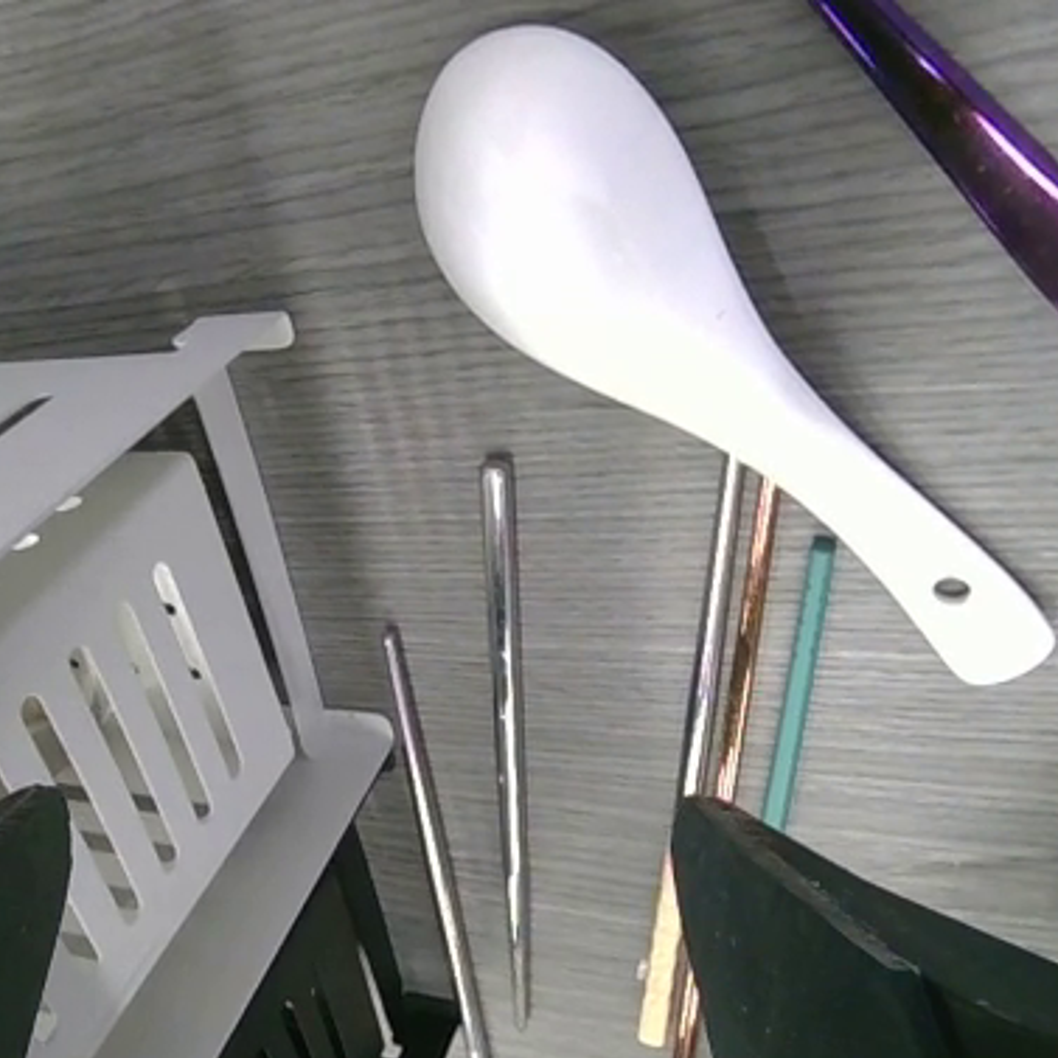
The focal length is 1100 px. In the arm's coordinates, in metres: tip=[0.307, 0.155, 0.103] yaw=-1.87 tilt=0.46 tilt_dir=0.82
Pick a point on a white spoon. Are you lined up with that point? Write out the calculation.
White spoon: pixel (565, 217)
Where the gripper would land: (555, 505)
Gap right in the image ≈ 0.001 m
Gap up in the image ≈ 0.059 m
Image right, in the arm's axes = (cos(yaw), sin(yaw)) = (cos(-1.87), sin(-1.87)) = (-0.295, -0.956)
Image up, in the arm's axes = (-sin(yaw), cos(yaw)) = (0.956, -0.295)
Move = gap right × image right + gap up × image up = 0.001 × (-0.295, -0.956) + 0.059 × (0.956, -0.295) = (0.056, -0.018) m
Goal = tip + move = (0.307, 0.155) + (0.056, -0.018) = (0.363, 0.137) m
Distance to move = √(0.056² + (-0.018)²) = 0.059 m
Lined up (within 0.02 m)? 0.059 ≥ 0.02, so no
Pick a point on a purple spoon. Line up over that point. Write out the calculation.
Purple spoon: pixel (1039, 211)
Where the gripper would land: (555, 505)
Gap right in the image ≈ 0.063 m
Gap up in the image ≈ 0.063 m
Image right, in the arm's axes = (cos(yaw), sin(yaw)) = (cos(-1.87), sin(-1.87)) = (-0.295, -0.956)
Image up, in the arm's axes = (-sin(yaw), cos(yaw)) = (0.956, -0.295)
Move = gap right × image right + gap up × image up = 0.063 × (-0.295, -0.956) + 0.063 × (0.956, -0.295) = (0.042, -0.079) m
Goal = tip + move = (0.307, 0.155) + (0.042, -0.079) = (0.349, 0.076) m
Distance to move = √(0.042² + (-0.079)²) = 0.089 m
Lined up before the move (within 0.02 m)? 0.089 ≥ 0.02, so no
